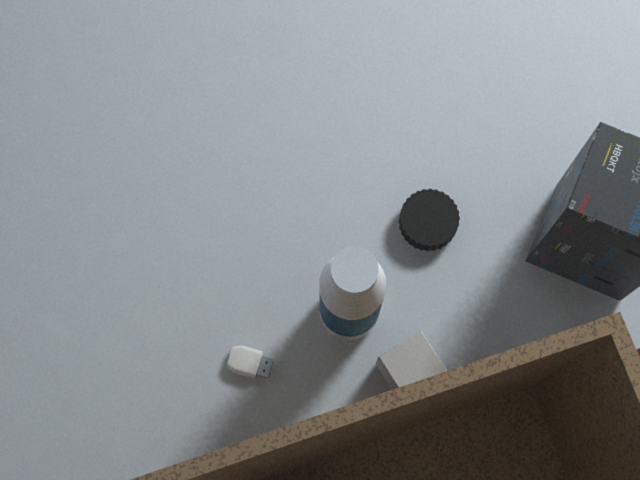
* **the bottle near <351, 293> distance to camera:** 65.3 cm
* **the cube near <409, 362> z distance from camera:** 73.3 cm
* **lens-to-cap near <429, 219> distance:** 78.2 cm
* **the plug near <249, 362> depth (from camera):** 76.1 cm
* **the cap near <429, 219> / the plug near <249, 362> distance:** 17.1 cm
* **the spot at pixel <150, 232> distance to camera:** 79.6 cm
